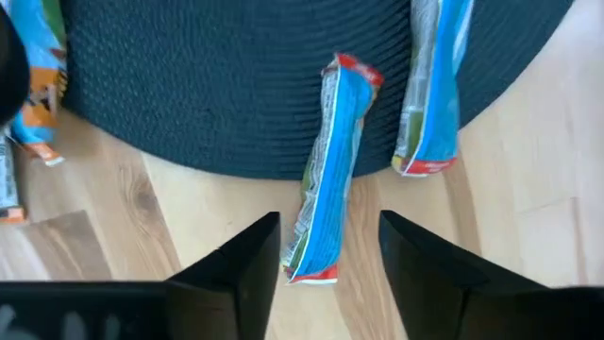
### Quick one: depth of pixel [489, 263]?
about 0.068 metres

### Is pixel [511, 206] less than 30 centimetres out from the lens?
yes

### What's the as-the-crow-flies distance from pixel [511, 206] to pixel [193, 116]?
about 0.217 metres

